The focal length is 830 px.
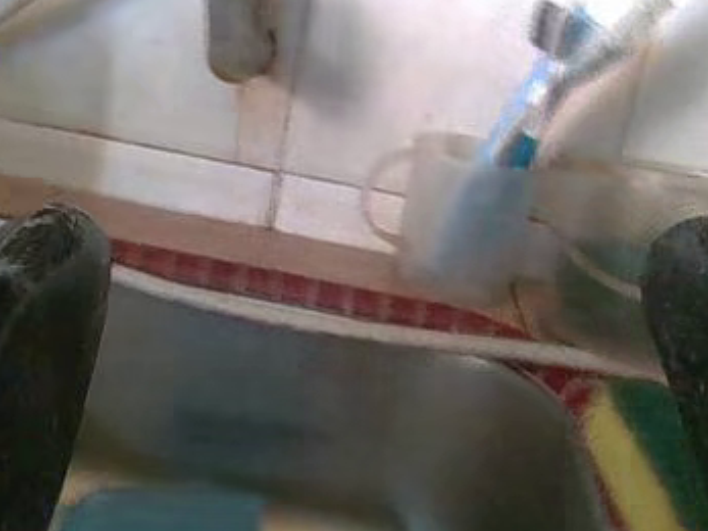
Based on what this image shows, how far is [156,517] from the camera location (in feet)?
1.225

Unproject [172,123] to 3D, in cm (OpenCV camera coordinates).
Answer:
(-10.9, -8.5, 48.1)

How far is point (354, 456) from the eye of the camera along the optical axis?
17.59 inches

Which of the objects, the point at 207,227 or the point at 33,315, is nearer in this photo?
the point at 33,315

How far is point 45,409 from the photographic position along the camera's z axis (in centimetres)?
7.8

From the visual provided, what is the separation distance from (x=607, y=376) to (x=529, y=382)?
0.035 metres

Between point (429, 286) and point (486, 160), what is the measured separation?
7.5 centimetres

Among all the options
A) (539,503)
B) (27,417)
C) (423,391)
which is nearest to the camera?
(27,417)

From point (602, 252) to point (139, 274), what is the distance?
0.224 metres

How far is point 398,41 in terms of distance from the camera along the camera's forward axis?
18.03 inches

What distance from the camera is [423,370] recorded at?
0.419 m

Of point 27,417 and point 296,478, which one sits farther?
point 296,478

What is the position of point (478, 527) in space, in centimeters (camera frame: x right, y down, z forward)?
(6.0, 12.7, 41.8)

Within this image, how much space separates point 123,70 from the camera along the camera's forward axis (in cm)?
47.1

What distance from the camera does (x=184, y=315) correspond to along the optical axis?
0.422 meters

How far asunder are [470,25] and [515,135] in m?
0.085

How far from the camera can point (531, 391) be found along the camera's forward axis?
398mm

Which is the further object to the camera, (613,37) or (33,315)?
(613,37)

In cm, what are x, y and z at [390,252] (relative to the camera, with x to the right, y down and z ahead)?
(2.1, -0.9, 49.5)

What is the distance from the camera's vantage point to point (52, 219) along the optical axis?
0.087 meters

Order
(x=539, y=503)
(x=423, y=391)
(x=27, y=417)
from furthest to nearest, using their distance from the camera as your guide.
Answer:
(x=423, y=391), (x=539, y=503), (x=27, y=417)

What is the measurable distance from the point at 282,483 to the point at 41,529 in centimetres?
38.7

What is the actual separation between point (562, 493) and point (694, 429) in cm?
27.2
